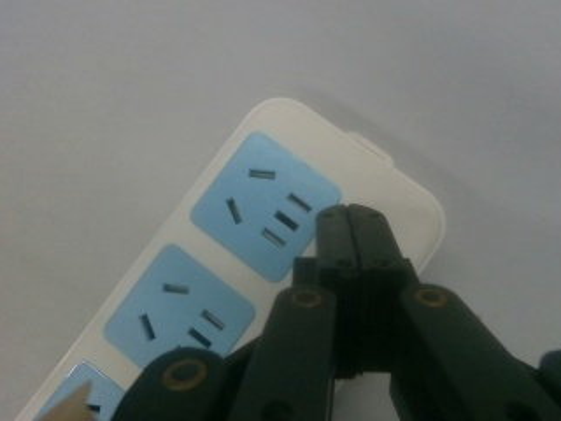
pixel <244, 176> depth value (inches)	4.6
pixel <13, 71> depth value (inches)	6.4
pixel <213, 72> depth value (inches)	6.0
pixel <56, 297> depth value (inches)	5.9
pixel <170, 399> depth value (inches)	2.1
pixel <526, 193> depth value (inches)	5.2
